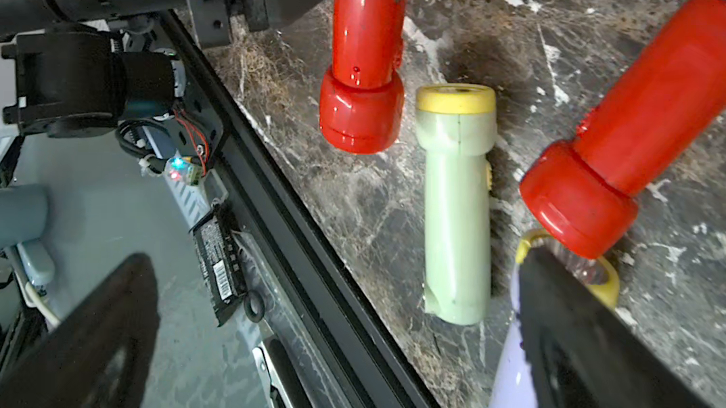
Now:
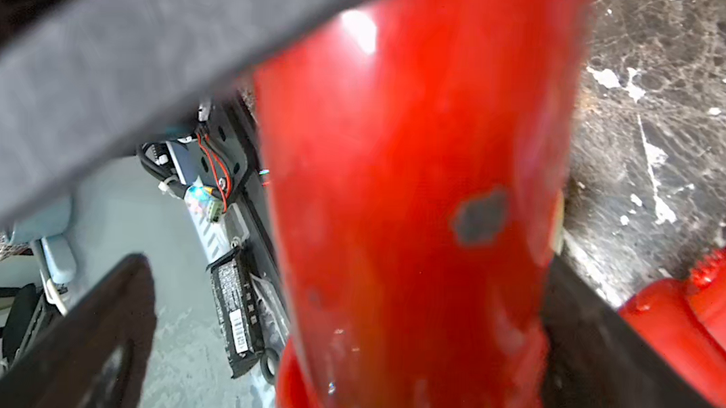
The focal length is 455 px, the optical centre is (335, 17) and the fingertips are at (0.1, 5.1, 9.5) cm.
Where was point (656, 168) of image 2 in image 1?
[553, 63]
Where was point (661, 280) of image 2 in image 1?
[557, 141]
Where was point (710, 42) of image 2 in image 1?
out of view
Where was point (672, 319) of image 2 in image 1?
[563, 162]
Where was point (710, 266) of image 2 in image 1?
[586, 118]
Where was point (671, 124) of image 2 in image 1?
[561, 26]
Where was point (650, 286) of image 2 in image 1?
[549, 146]
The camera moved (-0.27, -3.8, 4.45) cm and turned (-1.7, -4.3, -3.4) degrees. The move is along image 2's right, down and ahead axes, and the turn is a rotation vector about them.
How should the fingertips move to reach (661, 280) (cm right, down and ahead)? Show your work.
Same point in image 1: (557, 141)
Lens distortion: small
Corrected for the turn = (557, 141) rotated by (1.7, 4.3, 3.4) degrees = (591, 146)
Disparity in y = 146 − 280 = -134 px
Pixels from centre = 146 − 17 = 129 px
Depth = (focal length × move down − pixels from centre × move ahead) / disparity = (455 × (-3.8) − 129 × 4.45) / (-134) = (-1729 − 574.05) / (-134) = -2303.05 / (-134) = 17.2 cm
Right of the camera ≈ 12.3 cm
Down from the camera ≈ 9.3 cm
From the fingertips = (right, down, depth) − fingertips = (12.3, 9.3, 17.2) − (0.1, 5.1, 9.5) = (12.2, 4.2, 7.7) cm
If I closed now, would that point be between the fingertips? no
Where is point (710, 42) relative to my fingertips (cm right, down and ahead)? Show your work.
Same point in image 1: out of view, so can't triangulate
Estimated depth ≈ 19.2 cm
Right of the camera = (x − centre x) × depth / focal length = (710 − 335) × 19.2 / 455 = 15.8 cm
Down from the camera = (y − centre y) × depth / focal length = (42 − 17) × 19.2 / 455 = 1.1 cm
From the fingertips = (right, down, depth) − fingertips = (15.8, 1.1, 19.2) − (0.1, 5.1, 9.5) = (15.7, -4.0, 9.7) cm
If I closed now, would that point be between the fingertips? no
